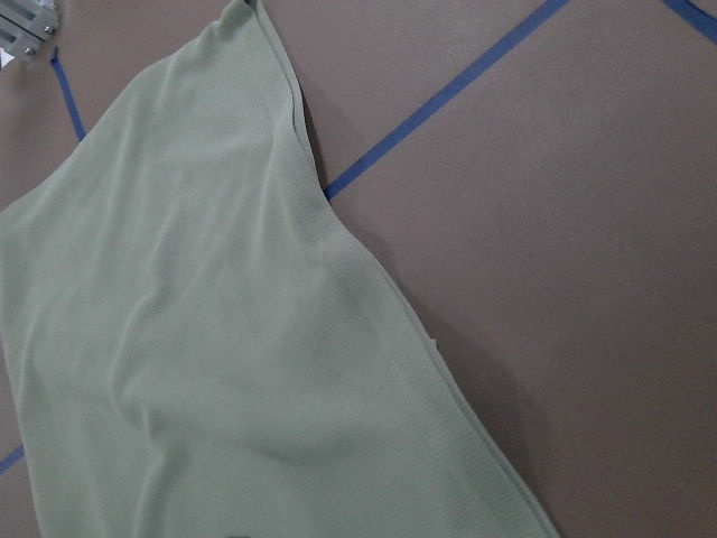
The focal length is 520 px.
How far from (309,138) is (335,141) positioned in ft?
0.073

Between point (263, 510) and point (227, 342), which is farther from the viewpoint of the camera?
point (227, 342)

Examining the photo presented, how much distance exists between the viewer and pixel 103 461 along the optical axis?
0.386m

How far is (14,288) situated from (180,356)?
0.236 m

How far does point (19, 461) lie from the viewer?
1.422ft

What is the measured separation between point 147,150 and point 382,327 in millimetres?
274

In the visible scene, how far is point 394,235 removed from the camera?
31.9 centimetres

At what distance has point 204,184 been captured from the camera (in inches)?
15.87

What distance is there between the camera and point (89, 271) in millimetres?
443

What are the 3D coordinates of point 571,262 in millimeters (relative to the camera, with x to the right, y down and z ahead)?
(111, -2, 270)

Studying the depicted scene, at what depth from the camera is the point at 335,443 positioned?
0.993ft

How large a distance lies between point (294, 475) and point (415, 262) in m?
0.148

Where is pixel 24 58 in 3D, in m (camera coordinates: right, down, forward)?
(-0.357, -0.222, 0.549)

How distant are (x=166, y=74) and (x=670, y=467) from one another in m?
0.458

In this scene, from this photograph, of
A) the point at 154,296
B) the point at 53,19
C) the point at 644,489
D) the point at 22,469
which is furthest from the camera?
the point at 53,19

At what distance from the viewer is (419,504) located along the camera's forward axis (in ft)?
0.905

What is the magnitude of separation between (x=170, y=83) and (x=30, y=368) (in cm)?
27.4

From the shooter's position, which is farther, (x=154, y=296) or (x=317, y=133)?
(x=154, y=296)

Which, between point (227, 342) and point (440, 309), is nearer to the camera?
point (440, 309)

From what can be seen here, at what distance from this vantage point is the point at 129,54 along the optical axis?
483mm

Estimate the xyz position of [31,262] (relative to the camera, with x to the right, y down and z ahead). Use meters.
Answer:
(-0.305, -0.004, 0.481)

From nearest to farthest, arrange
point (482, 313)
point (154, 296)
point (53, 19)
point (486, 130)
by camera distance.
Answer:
1. point (482, 313)
2. point (486, 130)
3. point (154, 296)
4. point (53, 19)

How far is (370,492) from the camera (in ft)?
0.952
